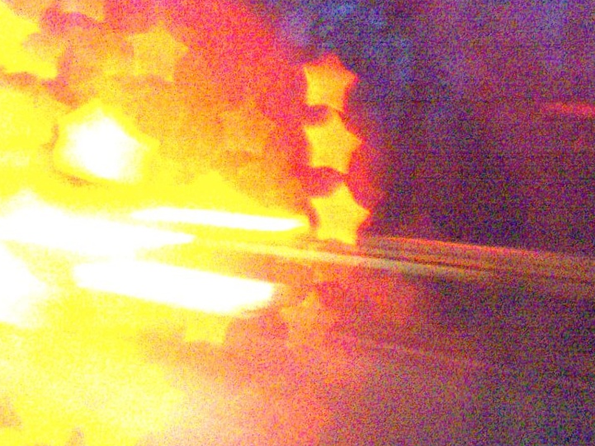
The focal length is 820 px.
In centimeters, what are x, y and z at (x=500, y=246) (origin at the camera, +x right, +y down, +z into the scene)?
(160, 19, 639)

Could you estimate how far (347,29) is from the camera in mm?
53357

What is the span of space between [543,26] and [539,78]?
2.82 m

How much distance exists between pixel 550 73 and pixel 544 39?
194 cm

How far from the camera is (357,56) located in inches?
1749

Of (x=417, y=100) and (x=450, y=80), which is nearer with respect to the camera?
(x=450, y=80)

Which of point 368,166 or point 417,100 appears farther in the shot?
point 417,100

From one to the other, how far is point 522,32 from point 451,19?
4090 mm

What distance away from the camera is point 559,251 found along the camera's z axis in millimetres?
5981

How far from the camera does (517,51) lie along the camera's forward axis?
49633 millimetres

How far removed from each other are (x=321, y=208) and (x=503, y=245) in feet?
6.80

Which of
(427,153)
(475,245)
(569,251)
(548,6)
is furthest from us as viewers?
(427,153)

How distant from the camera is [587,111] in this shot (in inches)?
1738

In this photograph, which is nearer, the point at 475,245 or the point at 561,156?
the point at 475,245

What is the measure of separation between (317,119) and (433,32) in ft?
31.3

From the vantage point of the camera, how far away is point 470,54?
4771 cm

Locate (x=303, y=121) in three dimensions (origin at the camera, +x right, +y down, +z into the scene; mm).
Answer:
(464, -6204, 51726)

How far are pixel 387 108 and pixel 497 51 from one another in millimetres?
6755

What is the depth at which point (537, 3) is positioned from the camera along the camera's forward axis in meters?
43.0

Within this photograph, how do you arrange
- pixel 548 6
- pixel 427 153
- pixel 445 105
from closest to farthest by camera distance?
pixel 548 6
pixel 445 105
pixel 427 153

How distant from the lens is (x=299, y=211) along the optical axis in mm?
5006

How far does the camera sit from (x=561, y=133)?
1759 inches

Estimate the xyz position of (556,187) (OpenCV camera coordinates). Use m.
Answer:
(14.50, -1.88, 44.85)
